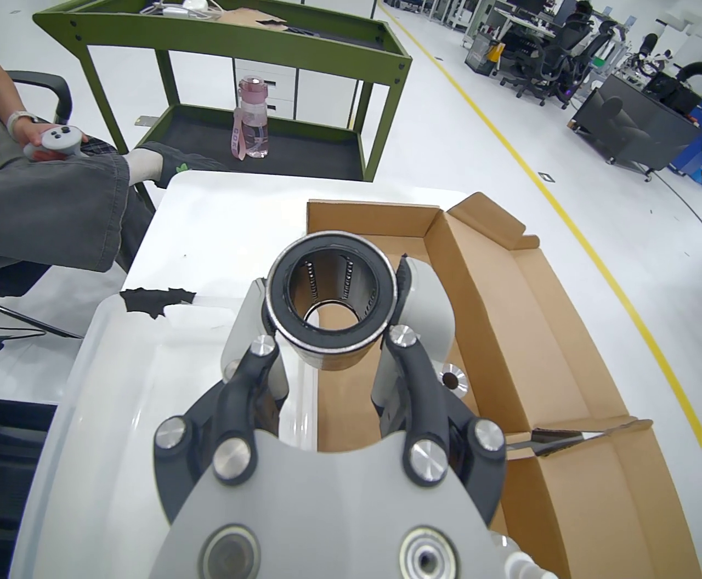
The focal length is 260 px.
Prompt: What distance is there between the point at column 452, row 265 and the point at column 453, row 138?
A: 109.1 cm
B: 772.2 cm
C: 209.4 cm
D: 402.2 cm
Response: C

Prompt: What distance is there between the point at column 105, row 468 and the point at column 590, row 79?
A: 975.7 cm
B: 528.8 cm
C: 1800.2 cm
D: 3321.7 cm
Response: B

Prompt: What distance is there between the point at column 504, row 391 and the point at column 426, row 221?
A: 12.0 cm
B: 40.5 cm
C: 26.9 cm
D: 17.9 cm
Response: C

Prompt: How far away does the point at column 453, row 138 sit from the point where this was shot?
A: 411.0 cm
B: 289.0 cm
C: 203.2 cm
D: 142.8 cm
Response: C

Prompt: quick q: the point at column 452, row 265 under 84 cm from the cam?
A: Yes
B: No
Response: A

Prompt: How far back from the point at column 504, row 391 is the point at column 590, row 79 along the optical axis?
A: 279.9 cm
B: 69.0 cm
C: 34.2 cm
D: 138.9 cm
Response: A

